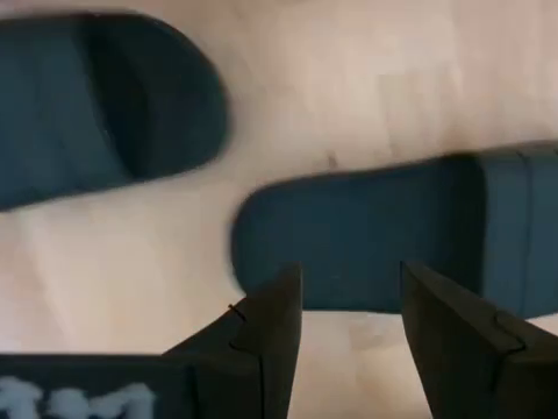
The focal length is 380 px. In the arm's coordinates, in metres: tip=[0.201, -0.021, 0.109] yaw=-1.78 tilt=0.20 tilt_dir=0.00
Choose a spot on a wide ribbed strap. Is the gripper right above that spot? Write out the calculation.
Wide ribbed strap: pixel (26, 150)
Spot straight below the gripper: (339, 214)
Error right in the image ≈ -0.155 m
Error up in the image ≈ 0.036 m
Image right, in the arm's axes = (cos(yaw), sin(yaw)) = (cos(-1.78), sin(-1.78)) = (-0.208, -0.978)
Image up, in the arm's axes = (-sin(yaw), cos(yaw)) = (0.978, -0.208)
Move = error right · image right + error up · image up = -0.155 · (-0.208, -0.978) + 0.036 · (0.978, -0.208) = (0.067, 0.144) m
New position = tip + move = (0.201, -0.021) + (0.067, 0.144) = (0.268, 0.123) m
Distance to move = √(0.067² + 0.144²) = 0.159 m
Lined up (within 0.02 m)? 0.159 ≥ 0.02, so no
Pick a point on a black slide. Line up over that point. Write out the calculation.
Black slide: pixel (535, 219)
Spot straight below the gripper: (339, 214)
Error right in the image ≈ 0.089 m
Error up in the image ≈ 0.006 m
Image right, in the arm's axes = (cos(yaw), sin(yaw)) = (cos(-1.78), sin(-1.78)) = (-0.208, -0.978)
Image up, in the arm's axes = (-sin(yaw), cos(yaw)) = (0.978, -0.208)
Move = error right · image right + error up · image up = 0.089 · (-0.208, -0.978) + 0.006 · (0.978, -0.208) = (-0.013, -0.088) m
New position = tip + move = (0.201, -0.021) + (-0.013, -0.088) = (0.188, -0.109) m
Distance to move = √((-0.013)² + (-0.088)²) = 0.089 m
Lined up already (within 0.02 m)? 0.089 ≥ 0.02, so no
